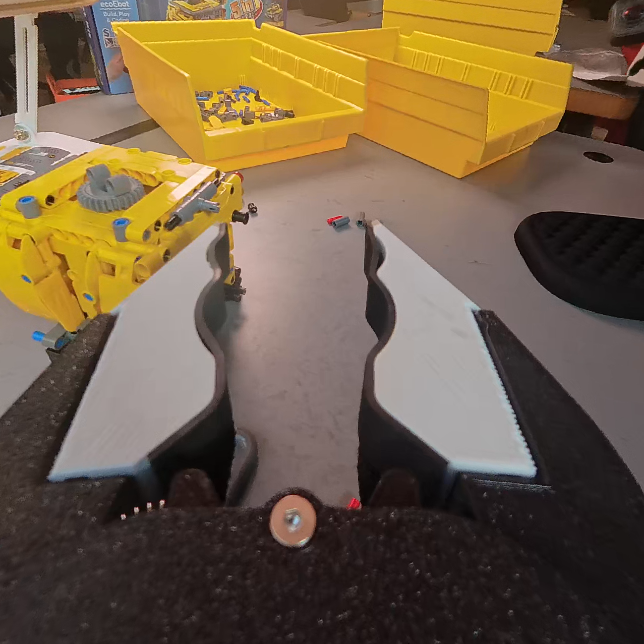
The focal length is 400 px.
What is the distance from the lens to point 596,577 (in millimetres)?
57

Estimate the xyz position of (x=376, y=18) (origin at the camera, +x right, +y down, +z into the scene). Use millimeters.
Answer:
(140, -804, 955)

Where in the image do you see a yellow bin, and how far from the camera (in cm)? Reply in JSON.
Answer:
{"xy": [240, 85], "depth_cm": 60.3}

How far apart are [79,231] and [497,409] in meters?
0.17

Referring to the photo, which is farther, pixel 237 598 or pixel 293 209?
pixel 293 209

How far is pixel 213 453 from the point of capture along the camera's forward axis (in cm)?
7.8

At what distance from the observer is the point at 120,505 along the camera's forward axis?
0.06 m

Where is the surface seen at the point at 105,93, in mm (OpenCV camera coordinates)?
(-333, -353, 553)

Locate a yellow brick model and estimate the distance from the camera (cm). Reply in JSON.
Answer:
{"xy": [96, 235], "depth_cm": 16.4}

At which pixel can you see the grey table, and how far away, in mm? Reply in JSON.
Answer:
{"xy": [472, 204], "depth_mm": 412}

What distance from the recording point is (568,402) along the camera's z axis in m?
0.08

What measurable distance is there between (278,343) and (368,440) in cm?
18.0

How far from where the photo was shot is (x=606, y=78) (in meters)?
0.60

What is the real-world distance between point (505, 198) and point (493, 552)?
442 millimetres

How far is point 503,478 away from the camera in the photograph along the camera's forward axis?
0.220ft

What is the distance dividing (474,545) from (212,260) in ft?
0.28

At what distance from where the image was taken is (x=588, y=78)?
59.3cm

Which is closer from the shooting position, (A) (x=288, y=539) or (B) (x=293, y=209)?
(A) (x=288, y=539)

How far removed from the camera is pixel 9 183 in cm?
33.4
